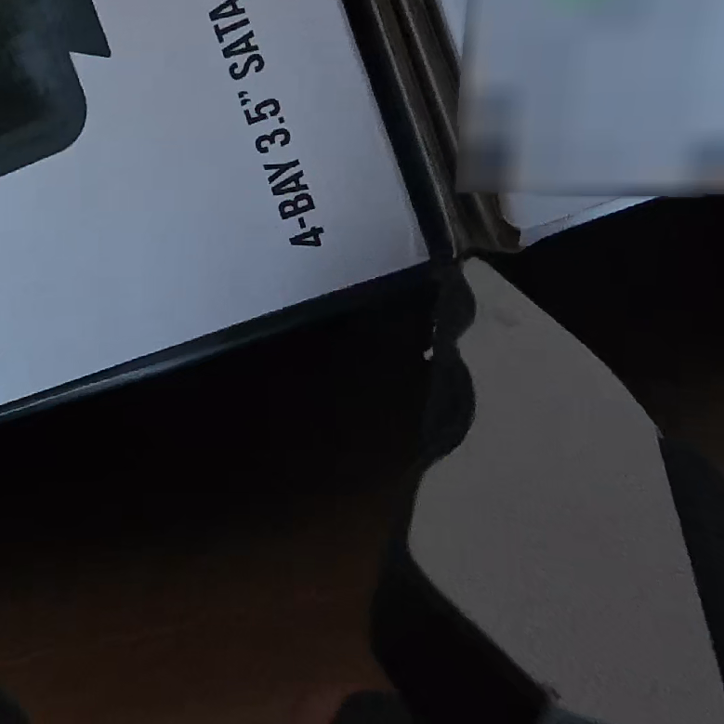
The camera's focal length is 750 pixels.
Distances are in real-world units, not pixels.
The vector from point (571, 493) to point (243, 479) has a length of 146 millimeters.
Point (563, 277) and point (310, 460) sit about 99 millimeters from each other.
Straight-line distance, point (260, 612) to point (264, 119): 119 millimeters.
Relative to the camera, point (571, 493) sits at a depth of 88 millimeters.
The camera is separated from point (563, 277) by 253 millimeters.
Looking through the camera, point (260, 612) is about 189 millimeters away.
